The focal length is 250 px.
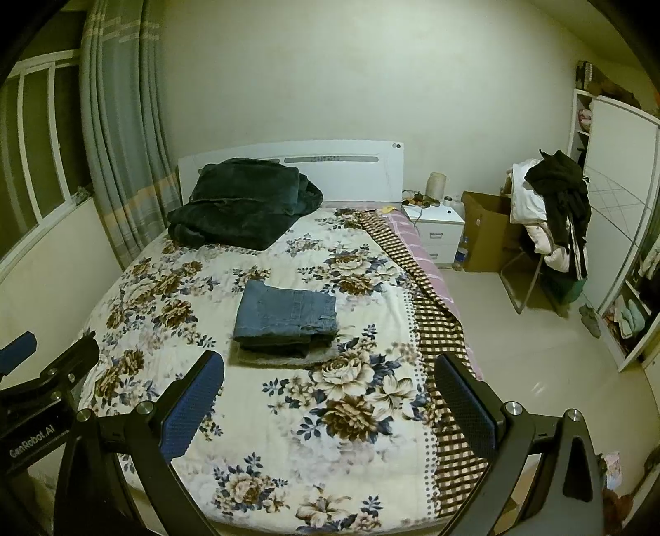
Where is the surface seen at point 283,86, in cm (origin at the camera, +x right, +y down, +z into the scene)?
(-31.1, -133.8, 137.7)

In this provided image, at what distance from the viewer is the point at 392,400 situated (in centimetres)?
62.7

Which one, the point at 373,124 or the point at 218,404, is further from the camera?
the point at 373,124

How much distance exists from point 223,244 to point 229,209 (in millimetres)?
195

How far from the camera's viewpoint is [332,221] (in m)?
1.500

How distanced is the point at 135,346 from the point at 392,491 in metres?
0.981

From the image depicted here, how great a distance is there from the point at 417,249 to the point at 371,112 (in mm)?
1059

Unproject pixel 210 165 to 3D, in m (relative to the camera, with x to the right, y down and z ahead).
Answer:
(-0.772, -0.753, 1.432)

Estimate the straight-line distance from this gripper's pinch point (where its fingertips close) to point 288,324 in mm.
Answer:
574

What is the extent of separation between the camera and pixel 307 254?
1.215 meters

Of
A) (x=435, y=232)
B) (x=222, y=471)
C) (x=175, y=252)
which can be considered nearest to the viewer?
(x=222, y=471)

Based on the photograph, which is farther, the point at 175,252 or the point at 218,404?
the point at 175,252

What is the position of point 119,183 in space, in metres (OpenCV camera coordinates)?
(-1.286, -0.588, 1.085)

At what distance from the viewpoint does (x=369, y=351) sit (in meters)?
0.765

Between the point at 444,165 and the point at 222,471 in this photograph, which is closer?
the point at 222,471

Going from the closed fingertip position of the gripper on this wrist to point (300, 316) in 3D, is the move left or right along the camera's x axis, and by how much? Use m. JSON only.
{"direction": "left", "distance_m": 0.078}

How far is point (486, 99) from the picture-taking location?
1323mm

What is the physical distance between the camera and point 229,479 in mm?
472

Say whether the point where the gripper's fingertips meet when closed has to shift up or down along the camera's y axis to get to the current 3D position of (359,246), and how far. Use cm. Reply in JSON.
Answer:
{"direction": "up", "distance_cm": 20.1}

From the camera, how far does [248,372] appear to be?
71.0cm

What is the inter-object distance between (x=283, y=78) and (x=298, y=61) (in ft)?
0.551

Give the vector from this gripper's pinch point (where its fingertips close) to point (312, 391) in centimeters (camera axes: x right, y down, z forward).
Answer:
(-4.6, 27.9, 53.8)

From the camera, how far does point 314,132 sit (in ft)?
5.229

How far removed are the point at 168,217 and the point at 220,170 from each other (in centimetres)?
43.7

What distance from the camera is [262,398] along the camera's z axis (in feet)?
2.114

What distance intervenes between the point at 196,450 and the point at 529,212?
2007mm

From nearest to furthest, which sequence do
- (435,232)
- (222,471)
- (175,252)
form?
1. (222,471)
2. (175,252)
3. (435,232)
